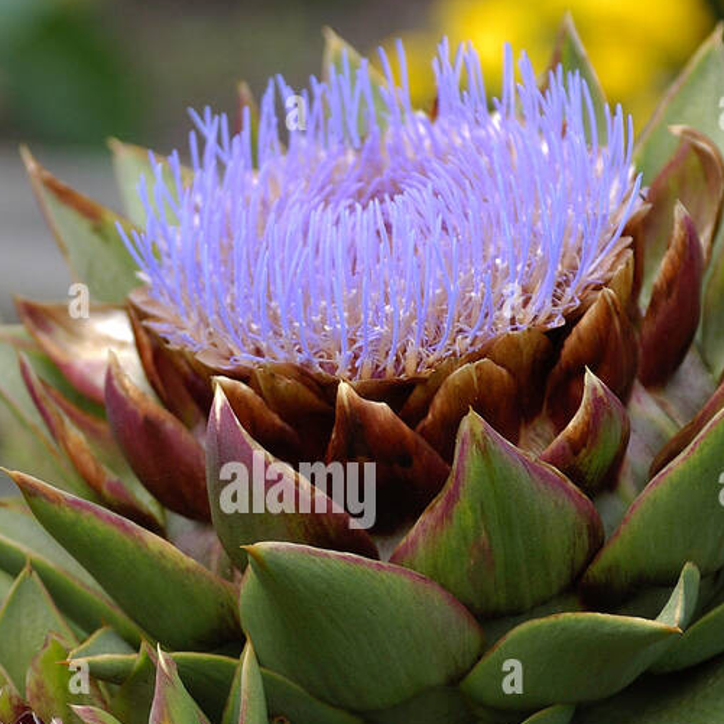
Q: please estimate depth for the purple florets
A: 47.1 cm
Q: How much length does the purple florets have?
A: 7.2 cm
